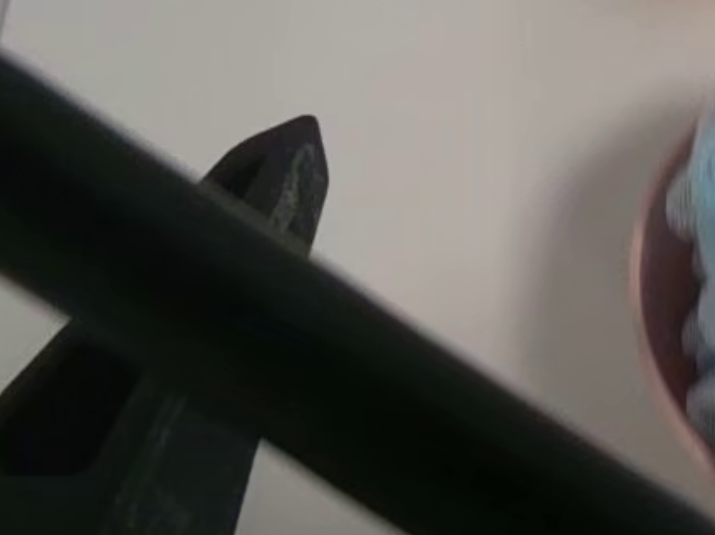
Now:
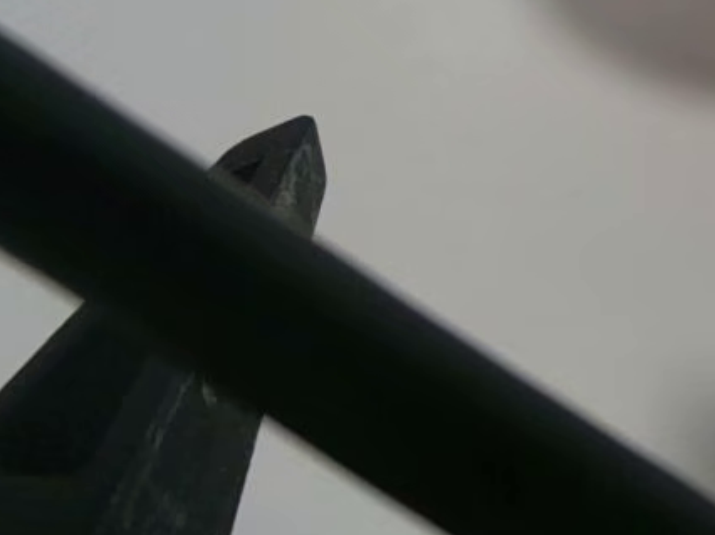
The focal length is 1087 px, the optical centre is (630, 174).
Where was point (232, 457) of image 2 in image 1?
on the gripper
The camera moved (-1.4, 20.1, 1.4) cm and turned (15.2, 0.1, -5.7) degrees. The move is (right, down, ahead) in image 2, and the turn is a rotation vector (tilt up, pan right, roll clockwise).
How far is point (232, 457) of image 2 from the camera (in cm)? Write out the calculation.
In image 1: it moves with the camera, so can't triangulate
Estimated depth ≈ 9.2 cm
